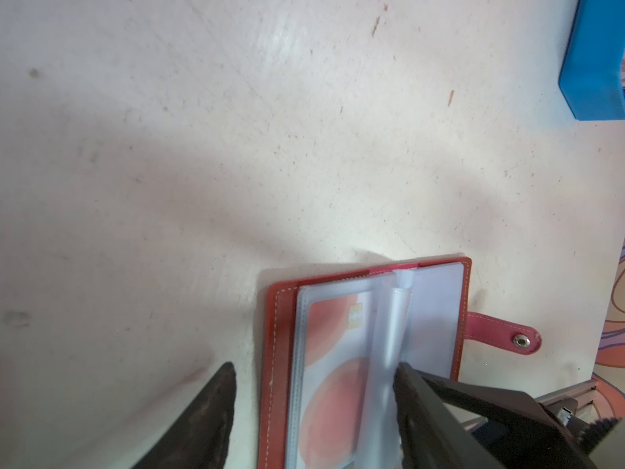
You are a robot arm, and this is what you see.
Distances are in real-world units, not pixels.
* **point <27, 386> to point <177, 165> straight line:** 7.3 centimetres
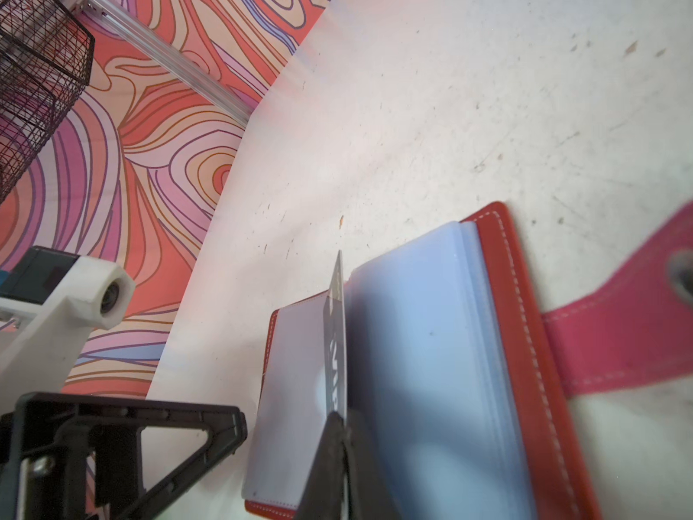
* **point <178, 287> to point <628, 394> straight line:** 64.0 centimetres
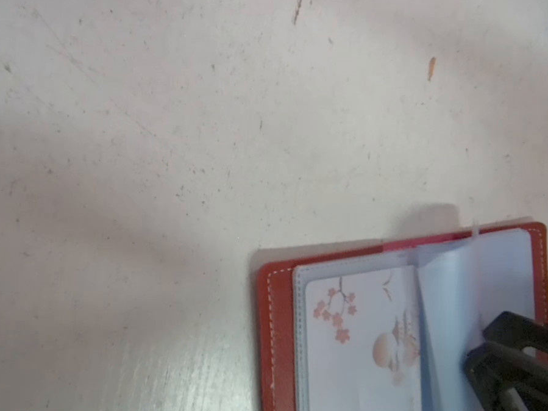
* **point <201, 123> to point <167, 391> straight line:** 8.4 centimetres
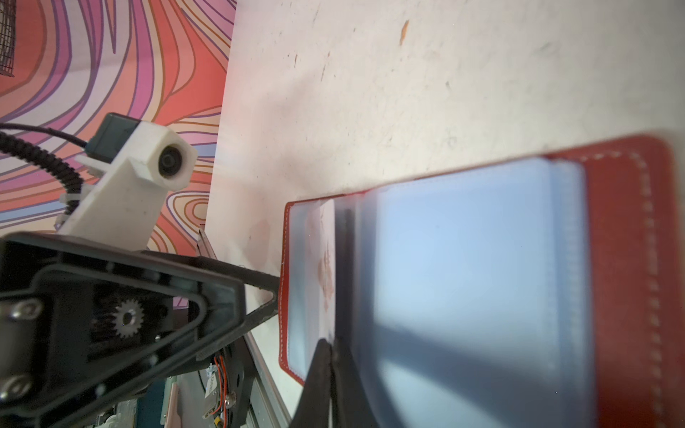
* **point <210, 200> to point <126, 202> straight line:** 35.0 centimetres
